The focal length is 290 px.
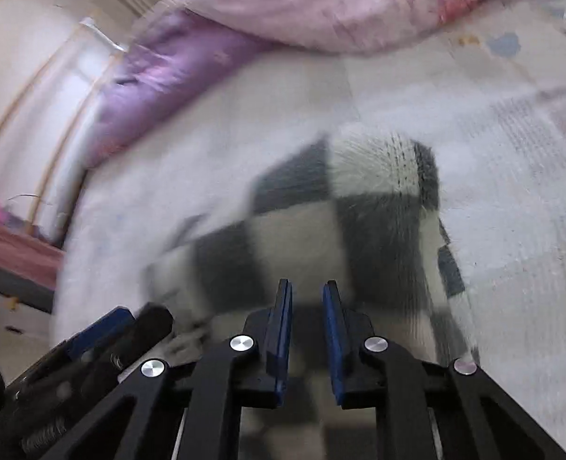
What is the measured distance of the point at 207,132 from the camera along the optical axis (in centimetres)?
51.7

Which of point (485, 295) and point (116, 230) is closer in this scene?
point (485, 295)

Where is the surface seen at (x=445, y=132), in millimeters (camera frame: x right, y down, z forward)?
(176, -105, 268)

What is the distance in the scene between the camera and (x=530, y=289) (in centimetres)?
17.2

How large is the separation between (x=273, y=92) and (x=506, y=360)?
0.488m

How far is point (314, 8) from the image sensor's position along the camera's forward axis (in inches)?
15.46

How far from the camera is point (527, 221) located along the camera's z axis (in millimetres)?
191

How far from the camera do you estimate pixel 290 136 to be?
389 millimetres

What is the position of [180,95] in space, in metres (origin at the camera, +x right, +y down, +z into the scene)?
(-0.239, -0.304, 0.583)

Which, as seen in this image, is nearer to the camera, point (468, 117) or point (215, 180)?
point (468, 117)

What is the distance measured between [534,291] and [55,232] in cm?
176.8

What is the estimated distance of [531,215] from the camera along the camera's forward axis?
0.190m

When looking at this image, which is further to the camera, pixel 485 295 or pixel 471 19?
pixel 471 19

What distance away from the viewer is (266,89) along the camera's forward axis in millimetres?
471

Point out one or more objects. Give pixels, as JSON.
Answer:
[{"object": "sweater", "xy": [351, 216]}, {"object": "floor", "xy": [23, 333]}]

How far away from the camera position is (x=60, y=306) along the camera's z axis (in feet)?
2.245

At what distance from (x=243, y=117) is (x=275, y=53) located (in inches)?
7.06

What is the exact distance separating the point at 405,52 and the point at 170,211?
45.9 cm
